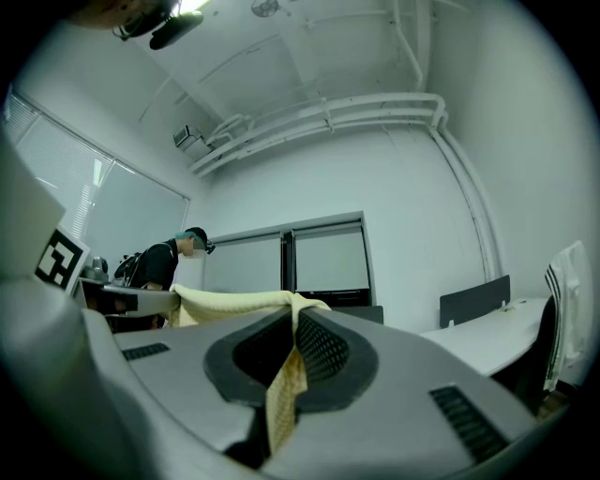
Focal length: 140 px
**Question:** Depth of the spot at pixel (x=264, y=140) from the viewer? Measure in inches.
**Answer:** 57.2in

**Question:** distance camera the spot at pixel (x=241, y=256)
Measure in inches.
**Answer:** 63.9in

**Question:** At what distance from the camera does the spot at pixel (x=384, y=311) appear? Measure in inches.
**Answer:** 34.2in

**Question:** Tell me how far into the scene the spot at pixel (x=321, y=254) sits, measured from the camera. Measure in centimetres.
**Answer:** 135.4cm

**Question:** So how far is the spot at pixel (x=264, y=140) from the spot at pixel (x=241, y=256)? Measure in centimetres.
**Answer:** 140.7cm

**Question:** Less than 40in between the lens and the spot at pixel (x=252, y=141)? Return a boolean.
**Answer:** False

